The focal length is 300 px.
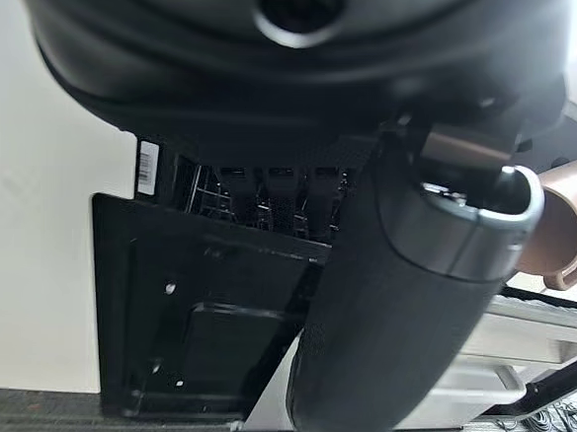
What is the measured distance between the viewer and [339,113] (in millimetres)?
62

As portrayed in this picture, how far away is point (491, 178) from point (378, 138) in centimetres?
2.4

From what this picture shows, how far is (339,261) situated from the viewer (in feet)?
0.244

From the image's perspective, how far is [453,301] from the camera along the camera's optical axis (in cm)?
5.9

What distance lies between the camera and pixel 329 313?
0.079 meters

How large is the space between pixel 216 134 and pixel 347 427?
0.304 feet

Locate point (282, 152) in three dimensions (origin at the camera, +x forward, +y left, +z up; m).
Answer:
(0.076, 0.002, 0.016)

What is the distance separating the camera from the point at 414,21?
0.045 m

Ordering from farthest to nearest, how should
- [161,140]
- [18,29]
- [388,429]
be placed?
[18,29] → [388,429] → [161,140]

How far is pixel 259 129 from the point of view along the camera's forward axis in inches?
2.54

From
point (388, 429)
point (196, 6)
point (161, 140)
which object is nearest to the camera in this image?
point (196, 6)

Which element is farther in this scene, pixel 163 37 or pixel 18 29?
pixel 18 29

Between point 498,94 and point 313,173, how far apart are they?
0.246 ft

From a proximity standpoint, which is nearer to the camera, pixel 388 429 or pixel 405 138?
pixel 405 138

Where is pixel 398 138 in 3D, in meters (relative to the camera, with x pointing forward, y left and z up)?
(0.062, -0.023, 0.016)

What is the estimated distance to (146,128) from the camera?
2.47 inches

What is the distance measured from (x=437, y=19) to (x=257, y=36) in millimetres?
28

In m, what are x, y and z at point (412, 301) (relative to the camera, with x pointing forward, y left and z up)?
(0.062, -0.027, -0.018)

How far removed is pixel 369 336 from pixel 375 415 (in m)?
0.032

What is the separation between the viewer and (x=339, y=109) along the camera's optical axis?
0.199 feet

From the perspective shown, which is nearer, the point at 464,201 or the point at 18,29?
the point at 464,201

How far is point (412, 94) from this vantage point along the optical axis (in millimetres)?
55
